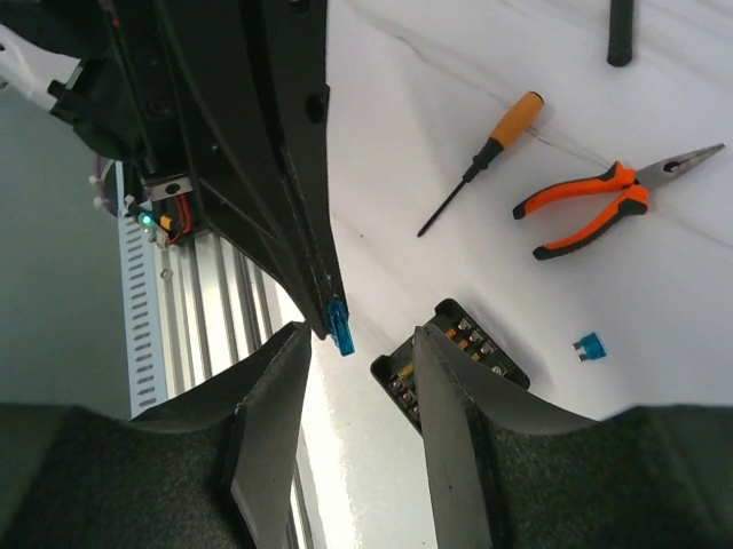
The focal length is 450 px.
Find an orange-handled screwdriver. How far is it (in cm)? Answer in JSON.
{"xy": [520, 117], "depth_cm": 39.4}
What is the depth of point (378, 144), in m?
0.449
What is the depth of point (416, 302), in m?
0.392
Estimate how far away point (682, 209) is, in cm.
35.4
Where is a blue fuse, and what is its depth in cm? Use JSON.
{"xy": [337, 308], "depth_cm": 17.0}
